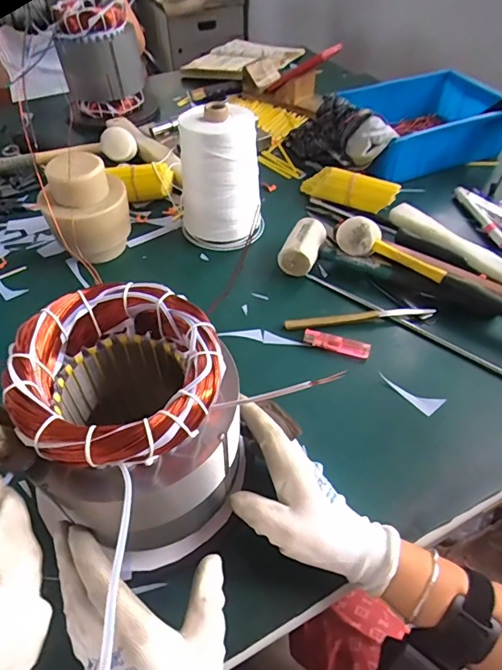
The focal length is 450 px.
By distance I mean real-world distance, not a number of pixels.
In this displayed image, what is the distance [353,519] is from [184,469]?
150 millimetres

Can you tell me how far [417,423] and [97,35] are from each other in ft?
2.945

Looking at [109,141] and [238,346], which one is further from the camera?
[109,141]

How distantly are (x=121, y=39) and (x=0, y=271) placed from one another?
560 millimetres

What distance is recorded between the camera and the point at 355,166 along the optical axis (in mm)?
803

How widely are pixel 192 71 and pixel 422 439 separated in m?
1.078

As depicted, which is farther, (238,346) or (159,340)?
(238,346)

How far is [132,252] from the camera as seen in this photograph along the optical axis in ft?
2.171

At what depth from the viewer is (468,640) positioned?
31.8cm

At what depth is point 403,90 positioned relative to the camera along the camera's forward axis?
0.910 metres

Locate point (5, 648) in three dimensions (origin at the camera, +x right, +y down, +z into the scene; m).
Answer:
(-0.105, 0.133, 0.184)

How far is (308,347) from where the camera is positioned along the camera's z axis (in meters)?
0.535

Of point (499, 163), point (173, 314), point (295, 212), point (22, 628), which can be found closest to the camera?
point (22, 628)

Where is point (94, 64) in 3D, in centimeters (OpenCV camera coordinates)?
(-30.8, -53.1, 90.0)

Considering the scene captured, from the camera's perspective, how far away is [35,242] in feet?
2.238

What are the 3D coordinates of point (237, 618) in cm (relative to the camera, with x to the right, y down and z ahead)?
(-1.1, 22.8, 35.0)

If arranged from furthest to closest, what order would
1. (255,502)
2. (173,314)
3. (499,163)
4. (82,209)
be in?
1. (499,163)
2. (82,209)
3. (255,502)
4. (173,314)

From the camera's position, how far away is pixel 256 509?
13.25 inches

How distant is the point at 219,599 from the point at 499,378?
392 mm

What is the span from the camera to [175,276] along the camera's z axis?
622 mm

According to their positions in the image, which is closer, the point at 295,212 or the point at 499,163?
the point at 295,212

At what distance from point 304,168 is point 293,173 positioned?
0.029m

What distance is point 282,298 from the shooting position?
1.979ft
